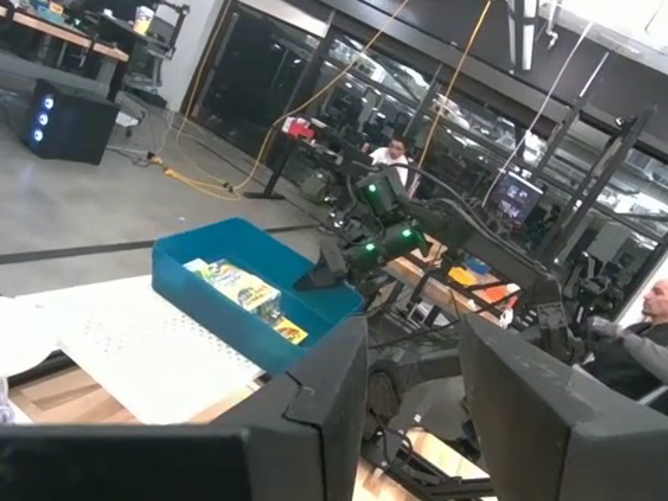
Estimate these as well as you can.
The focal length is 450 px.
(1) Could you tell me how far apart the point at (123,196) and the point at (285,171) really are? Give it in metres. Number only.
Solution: 2.199
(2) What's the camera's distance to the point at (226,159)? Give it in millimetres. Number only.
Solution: 5399
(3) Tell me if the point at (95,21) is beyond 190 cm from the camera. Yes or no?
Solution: yes
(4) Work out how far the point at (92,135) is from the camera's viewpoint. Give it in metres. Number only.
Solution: 3.613
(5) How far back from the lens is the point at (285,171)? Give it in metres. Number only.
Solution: 5.350
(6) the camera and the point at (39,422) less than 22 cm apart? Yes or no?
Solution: no
